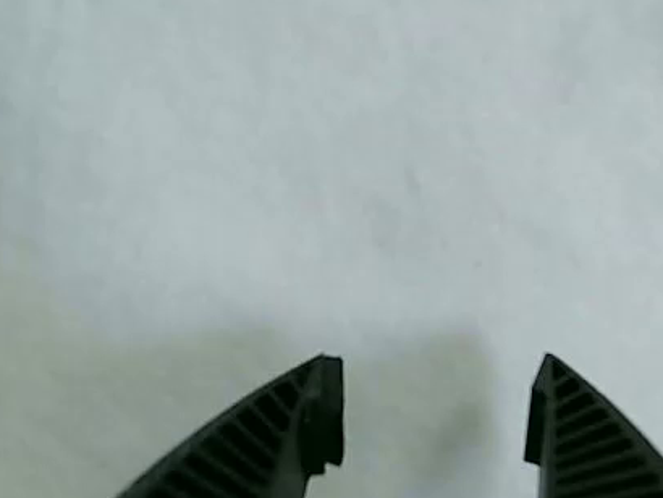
Estimate the camera's range to pixel x=335, y=146. Report lengths in m. Roughly is fine. Leave out the unit. Answer: 0.16
Is distance camera to pixel x=557, y=78 smaller than 0.3 meters? (yes/no) Answer: Yes
Quick one: depth of pixel x=309, y=136 (m)? Roughly is fine. Leave out the unit. Answer: 0.16
